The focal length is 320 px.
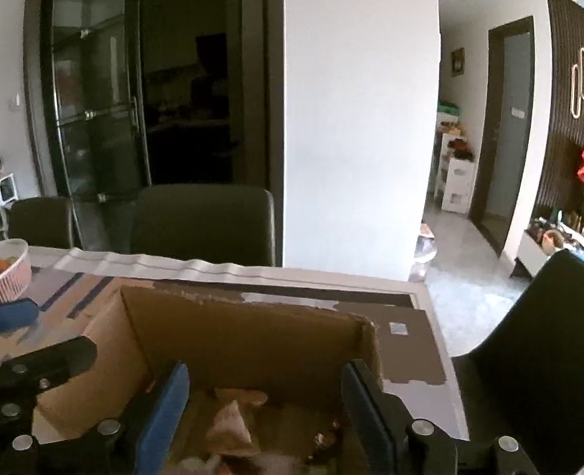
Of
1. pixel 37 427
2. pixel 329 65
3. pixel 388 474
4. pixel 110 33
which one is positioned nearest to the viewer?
pixel 388 474

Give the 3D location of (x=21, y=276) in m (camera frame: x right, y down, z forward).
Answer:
(-0.570, 0.060, 0.483)

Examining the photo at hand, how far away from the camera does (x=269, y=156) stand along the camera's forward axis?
1.339m

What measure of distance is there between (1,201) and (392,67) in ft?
7.663

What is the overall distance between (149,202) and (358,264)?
3.241 ft

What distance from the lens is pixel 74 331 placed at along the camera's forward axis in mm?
405

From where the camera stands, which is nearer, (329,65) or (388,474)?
(388,474)

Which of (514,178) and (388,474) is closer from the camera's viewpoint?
(388,474)

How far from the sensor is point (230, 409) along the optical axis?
26.7 cm

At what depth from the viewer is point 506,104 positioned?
2.512 m

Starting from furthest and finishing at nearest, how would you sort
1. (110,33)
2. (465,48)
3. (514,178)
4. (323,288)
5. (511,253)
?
1. (465,48)
2. (514,178)
3. (511,253)
4. (110,33)
5. (323,288)

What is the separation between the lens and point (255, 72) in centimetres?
127.6

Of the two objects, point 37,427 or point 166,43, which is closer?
point 37,427

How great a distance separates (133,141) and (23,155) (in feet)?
2.901

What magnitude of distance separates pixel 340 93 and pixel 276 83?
0.809ft

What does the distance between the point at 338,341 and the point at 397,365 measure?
187 millimetres

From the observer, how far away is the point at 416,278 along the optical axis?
6.082 ft

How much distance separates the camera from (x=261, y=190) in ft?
2.337

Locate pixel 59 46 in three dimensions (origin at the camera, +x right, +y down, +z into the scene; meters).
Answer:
(-1.310, -1.210, 1.222)

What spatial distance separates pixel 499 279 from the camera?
2005 mm

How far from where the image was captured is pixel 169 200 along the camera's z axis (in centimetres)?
72.7

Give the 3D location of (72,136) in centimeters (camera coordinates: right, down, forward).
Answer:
(-127.7, -66.0, 148.6)

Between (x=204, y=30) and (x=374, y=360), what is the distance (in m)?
1.620
